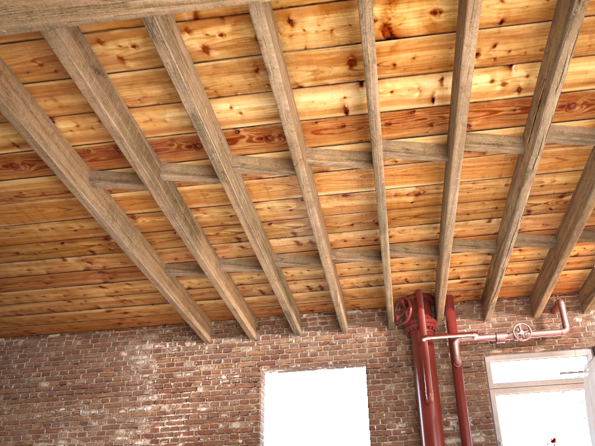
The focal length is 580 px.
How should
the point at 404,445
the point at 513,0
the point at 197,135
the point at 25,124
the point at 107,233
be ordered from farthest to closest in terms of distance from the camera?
the point at 404,445
the point at 107,233
the point at 197,135
the point at 25,124
the point at 513,0

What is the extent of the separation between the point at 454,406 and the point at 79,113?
16.2 feet

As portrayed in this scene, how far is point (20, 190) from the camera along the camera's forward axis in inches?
200

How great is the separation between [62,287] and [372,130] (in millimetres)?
4314

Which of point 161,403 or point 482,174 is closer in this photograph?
point 482,174

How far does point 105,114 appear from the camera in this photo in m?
3.92

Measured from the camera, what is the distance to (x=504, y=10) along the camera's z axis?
3.51 meters

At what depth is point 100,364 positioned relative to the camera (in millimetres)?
7489

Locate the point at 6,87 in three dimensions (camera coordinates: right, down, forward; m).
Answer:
(-1.85, -0.85, 3.89)

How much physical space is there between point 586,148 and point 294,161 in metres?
2.35

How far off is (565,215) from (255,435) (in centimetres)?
419

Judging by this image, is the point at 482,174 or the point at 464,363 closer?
the point at 482,174

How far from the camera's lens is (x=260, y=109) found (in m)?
4.24

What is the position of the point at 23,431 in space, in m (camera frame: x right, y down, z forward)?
(-3.39, 2.60, 7.23)

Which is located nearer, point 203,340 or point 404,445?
point 404,445

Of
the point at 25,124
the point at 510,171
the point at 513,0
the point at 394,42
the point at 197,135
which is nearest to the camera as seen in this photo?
the point at 513,0

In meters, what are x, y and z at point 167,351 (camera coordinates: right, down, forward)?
(-1.65, 1.65, 7.41)

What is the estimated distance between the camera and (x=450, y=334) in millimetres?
6307

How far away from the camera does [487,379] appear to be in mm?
6611

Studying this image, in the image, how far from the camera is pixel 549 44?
3646 millimetres

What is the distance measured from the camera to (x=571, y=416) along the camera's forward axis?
246 inches

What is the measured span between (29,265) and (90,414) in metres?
2.17

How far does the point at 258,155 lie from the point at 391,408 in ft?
11.8
